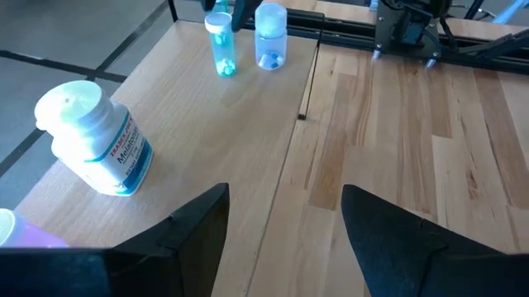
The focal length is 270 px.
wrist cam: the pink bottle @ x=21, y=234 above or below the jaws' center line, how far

down 3.8 cm

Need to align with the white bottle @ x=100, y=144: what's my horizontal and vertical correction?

left 11.7 cm, up 0.0 cm

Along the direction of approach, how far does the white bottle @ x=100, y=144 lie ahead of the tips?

about 6.6 cm

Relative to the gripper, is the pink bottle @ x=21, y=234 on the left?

yes

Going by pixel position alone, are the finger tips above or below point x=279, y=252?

above

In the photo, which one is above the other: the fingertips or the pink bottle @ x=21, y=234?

the fingertips

